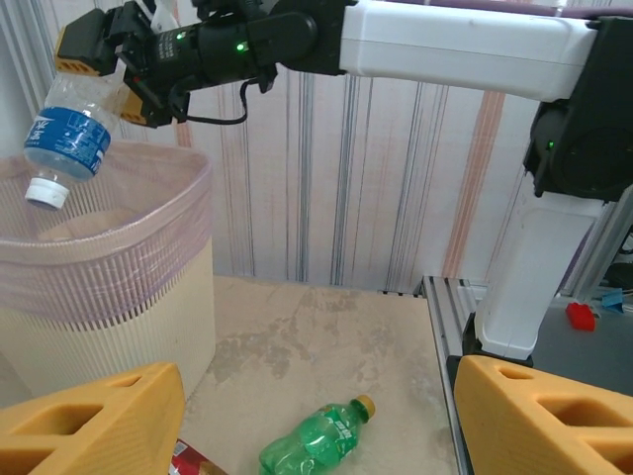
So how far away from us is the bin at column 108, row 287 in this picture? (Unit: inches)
13.5 in
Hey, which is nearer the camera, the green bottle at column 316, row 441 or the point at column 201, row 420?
The green bottle at column 316, row 441
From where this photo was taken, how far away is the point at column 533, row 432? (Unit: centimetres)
6.2 cm
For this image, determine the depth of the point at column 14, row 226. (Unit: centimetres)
46.4 cm
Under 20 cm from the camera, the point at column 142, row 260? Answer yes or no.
No
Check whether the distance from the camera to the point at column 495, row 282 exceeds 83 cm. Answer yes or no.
No
